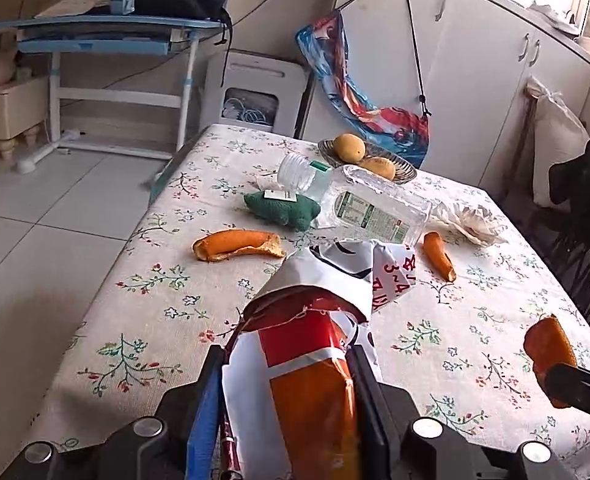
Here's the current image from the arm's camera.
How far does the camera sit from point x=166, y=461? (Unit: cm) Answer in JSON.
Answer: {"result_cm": 6.9}
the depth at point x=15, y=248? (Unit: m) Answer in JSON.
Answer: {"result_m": 0.824}
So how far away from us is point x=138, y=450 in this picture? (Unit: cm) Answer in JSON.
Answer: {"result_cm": 6.6}
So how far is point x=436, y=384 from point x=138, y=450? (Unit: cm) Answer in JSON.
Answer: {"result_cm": 21.8}
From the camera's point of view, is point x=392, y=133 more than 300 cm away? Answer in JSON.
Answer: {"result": false}
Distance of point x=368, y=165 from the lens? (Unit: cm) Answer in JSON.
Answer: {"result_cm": 50.8}
